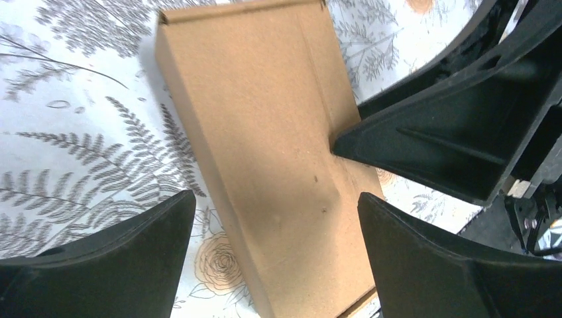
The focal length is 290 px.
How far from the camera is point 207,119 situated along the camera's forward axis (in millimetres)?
130

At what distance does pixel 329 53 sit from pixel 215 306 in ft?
0.557

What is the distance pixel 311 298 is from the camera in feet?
0.505

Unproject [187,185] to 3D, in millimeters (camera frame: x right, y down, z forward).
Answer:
(-58, 14, 175)

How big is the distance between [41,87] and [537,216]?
1.577ft

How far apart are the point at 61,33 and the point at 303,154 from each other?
5.58 inches

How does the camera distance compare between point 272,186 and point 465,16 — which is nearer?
point 272,186

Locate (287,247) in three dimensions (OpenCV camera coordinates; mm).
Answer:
(3, 44, 148)

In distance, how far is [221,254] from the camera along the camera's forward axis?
7.22 inches

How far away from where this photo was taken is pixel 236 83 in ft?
0.446

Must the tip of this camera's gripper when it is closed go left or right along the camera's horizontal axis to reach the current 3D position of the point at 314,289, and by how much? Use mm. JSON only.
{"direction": "right", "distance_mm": 20}

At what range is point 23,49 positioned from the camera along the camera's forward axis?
0.462 ft

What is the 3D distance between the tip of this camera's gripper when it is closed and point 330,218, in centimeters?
3.3

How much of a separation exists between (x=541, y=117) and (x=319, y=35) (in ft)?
0.356

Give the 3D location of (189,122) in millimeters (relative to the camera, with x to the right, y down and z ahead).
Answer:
(-48, -20, 146)

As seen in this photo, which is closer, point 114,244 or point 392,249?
point 114,244

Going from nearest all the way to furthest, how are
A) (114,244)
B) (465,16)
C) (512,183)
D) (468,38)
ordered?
(114,244) → (512,183) → (468,38) → (465,16)

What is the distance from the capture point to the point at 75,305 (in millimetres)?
63

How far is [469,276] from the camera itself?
63mm

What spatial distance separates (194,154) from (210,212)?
0.126ft

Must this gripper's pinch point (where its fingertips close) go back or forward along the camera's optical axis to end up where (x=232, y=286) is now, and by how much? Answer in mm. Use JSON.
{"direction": "forward", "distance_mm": 37}

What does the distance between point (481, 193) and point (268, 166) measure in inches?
4.17

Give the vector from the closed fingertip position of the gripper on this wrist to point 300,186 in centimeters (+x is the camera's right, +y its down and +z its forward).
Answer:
(1.2, -0.6, 0.3)

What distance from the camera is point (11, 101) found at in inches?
5.46

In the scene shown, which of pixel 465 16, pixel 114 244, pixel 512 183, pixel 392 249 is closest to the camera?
pixel 114 244

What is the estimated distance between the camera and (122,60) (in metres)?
0.159
